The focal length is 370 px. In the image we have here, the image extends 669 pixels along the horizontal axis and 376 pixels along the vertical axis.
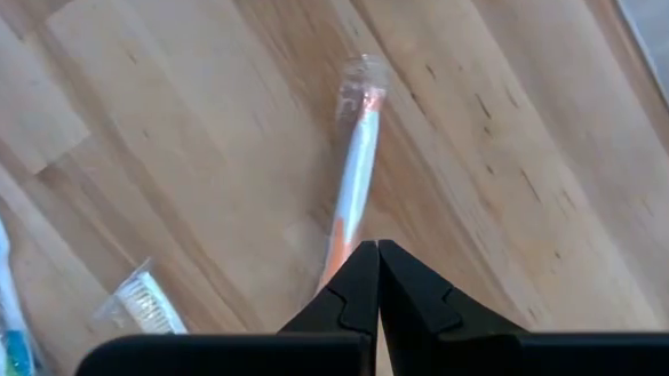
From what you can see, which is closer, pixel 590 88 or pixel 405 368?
pixel 405 368

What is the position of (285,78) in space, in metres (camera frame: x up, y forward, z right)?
(0.051, 0.171, -0.022)

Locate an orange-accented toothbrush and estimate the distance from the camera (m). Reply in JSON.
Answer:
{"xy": [353, 180], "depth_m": 0.173}

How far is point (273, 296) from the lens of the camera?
0.606 feet

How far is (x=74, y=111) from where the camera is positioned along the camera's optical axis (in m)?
0.173

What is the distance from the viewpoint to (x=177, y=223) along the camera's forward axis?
180mm

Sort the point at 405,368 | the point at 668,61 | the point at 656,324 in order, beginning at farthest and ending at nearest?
the point at 656,324, the point at 668,61, the point at 405,368

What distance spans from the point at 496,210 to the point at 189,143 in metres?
0.152

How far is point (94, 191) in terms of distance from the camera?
17.8cm

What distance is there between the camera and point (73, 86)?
0.563 ft

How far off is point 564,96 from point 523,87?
2.1 centimetres

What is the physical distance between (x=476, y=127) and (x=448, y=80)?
0.026 metres

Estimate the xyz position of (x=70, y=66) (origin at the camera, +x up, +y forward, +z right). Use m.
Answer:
(0.055, 0.170, -0.120)

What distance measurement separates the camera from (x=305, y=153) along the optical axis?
6.92 inches

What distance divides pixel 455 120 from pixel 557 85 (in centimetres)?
5.2

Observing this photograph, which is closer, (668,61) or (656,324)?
(668,61)

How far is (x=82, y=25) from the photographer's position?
16.8cm

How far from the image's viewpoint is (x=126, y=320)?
0.186 metres
